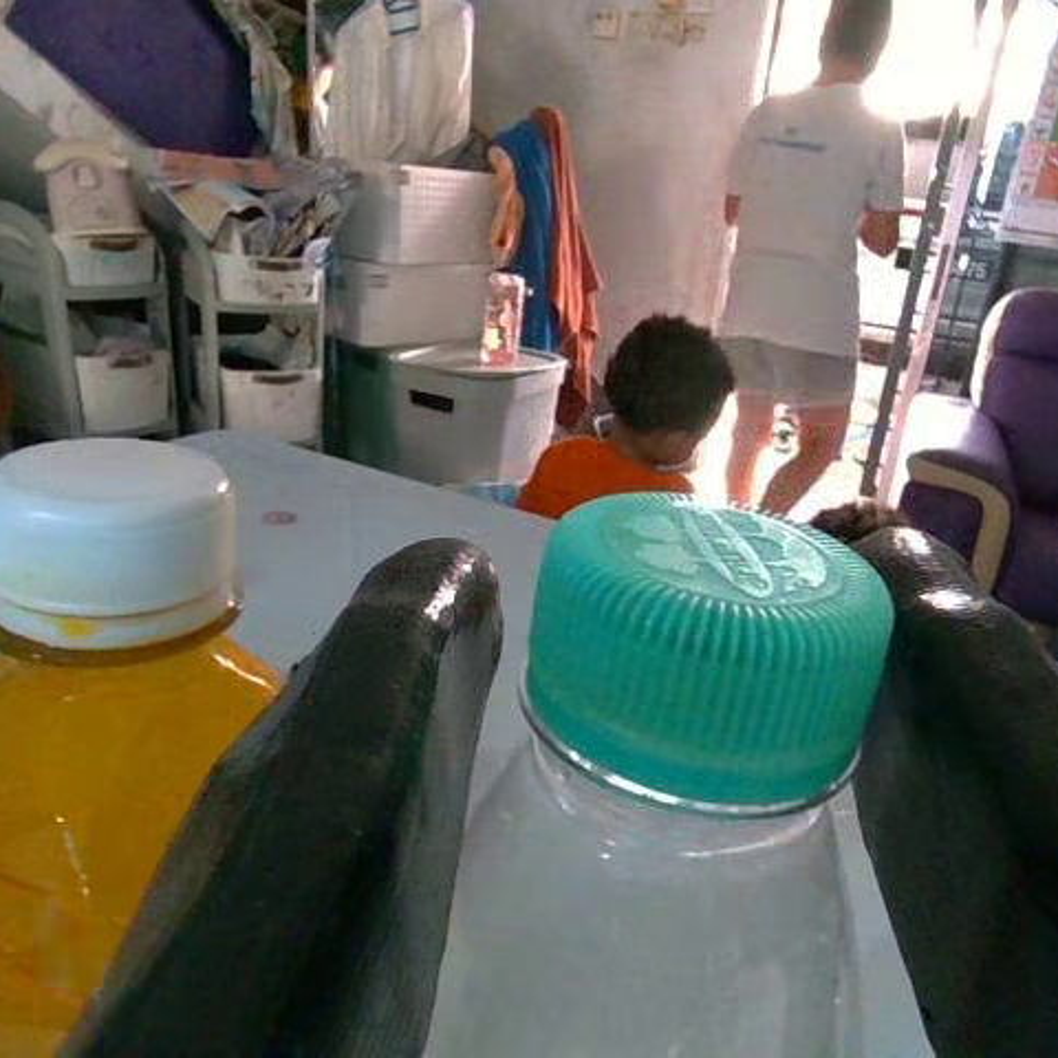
Turning the picture 90 degrees anticlockwise into portrait, which half would hold the cap seen at 708,640, the top or bottom?
[1] top
[2] bottom
=> [1] top
If a pan meant to centre the cap seen at 708,640 went the wrong way, which edge of the view would the cap seen at 708,640 drift toward, left or right?
[1] left
[2] right
=> [2] right
